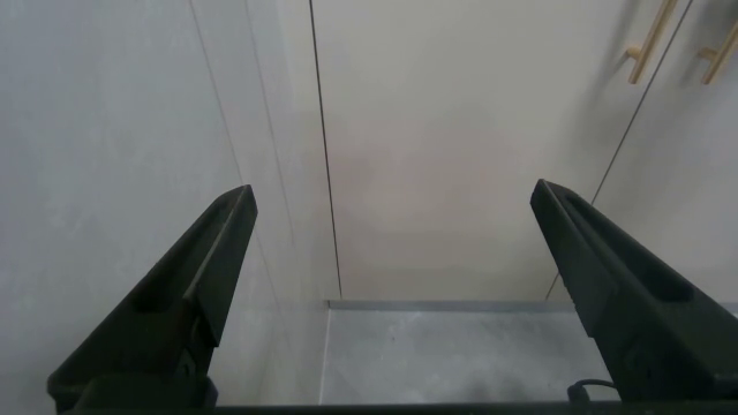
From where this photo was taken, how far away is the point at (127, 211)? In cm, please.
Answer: 15.7 cm
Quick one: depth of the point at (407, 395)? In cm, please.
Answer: 70.5 cm
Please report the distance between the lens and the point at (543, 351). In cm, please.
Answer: 75.5 cm
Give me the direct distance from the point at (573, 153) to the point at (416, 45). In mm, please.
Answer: 266 mm
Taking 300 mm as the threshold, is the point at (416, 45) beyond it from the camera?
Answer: yes
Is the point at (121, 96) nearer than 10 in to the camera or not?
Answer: yes
